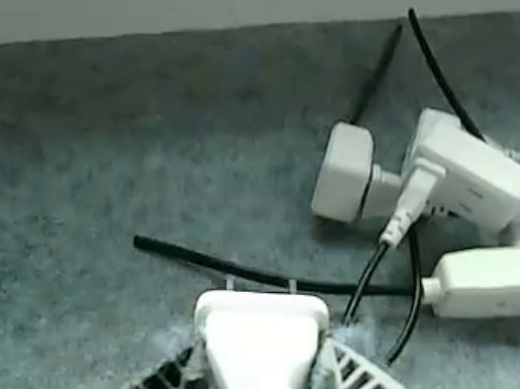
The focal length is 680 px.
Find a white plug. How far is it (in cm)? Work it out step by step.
Location: (484, 281)
Endpoints: (491, 248), (498, 317)
Size in the image = √((498 − 491)² + (317 − 248)²) = 69 px
Physical size ≈ 2.9 cm
Depth = focal length × physical size / size in the image = 680 × 2.9 / 69 = 28.6 cm
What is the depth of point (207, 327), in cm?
13.0
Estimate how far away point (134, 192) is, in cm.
33.0
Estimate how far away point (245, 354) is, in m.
0.125
